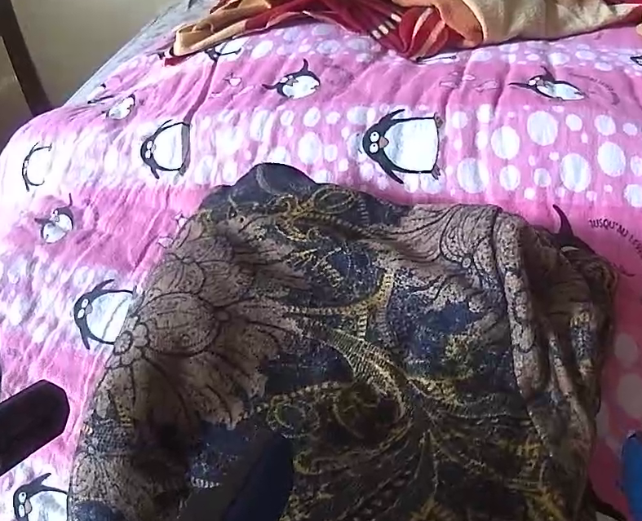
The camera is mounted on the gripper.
Prompt: Looking at this photo, what's the depth of the point at (560,180) (centimetres)? Reply in plain English.
Response: In this image, the depth of the point at (560,180) is roughly 26 cm.

Prompt: What's the camera's distance to the point at (365,347) (centimetres)? Reply in plain English.
Response: The camera sees the point at (365,347) at a depth of 20 cm.

Prompt: Give me the range from the camera to the point at (342,131). Answer in centimetres. Reply in plain English.
Response: The picture puts the point at (342,131) at a depth of 32 cm.

Prompt: The point at (560,180) to the point at (264,226), how far (centimetres)? Reply in plain English.
Response: From the point at (560,180) to the point at (264,226) it is 16 cm.

Prompt: Given the point at (264,226) and the point at (201,452), return the one closer to the camera. Reply in plain English.
Response: Of the two, the point at (264,226) and the point at (201,452), the one nearest the camera is the point at (201,452).

Prompt: The point at (312,130) and the point at (49,80): how much farther off is the second one (centimetres)? Reply in plain English.
Response: Along the depth axis, the point at (49,80) lies beyond the point at (312,130) by 124 cm.

Prompt: Kindly provide the distance between the point at (49,80) and the point at (312,130). Answer in centimetres. Reply in plain English.
Response: The point at (49,80) and the point at (312,130) are 171 cm apart.

